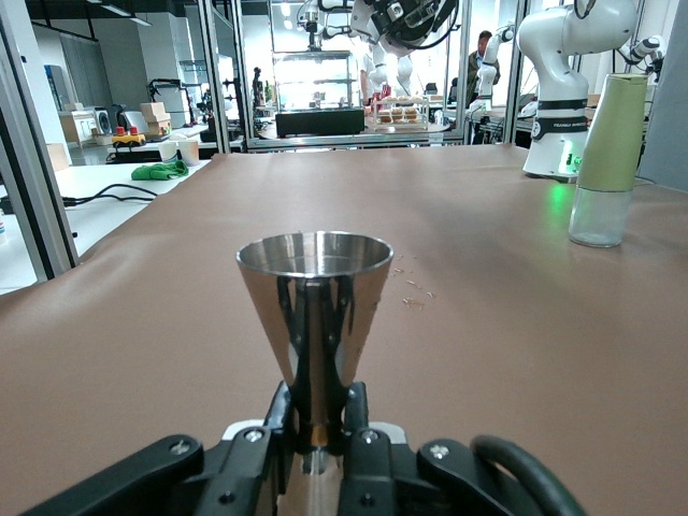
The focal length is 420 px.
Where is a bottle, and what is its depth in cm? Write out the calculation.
Pixel: (615, 139)
Edge pixels: (594, 245), (626, 74)
Size in the image = sqrt((626 - 594)^2 + (245 - 74)^2) = 174 px
True size: about 23.2 cm
Distance from the camera = focal length * true size / size in the image = 420 * 23.2 / 174 = 56.0 cm
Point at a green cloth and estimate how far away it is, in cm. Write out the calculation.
Pixel: (161, 171)
Edge pixels: (131, 175), (187, 168)
Size in the image = sqrt((187 - 131)^2 + (175 - 168)^2) = 56 px
True size: about 17.0 cm
Distance from the camera = focal length * true size / size in the image = 420 * 17.0 / 56 = 127.5 cm
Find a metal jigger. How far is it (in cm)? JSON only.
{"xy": [314, 284], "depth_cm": 10.4}
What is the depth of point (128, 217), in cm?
88.1
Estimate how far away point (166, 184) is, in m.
1.211
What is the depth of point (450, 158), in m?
1.413
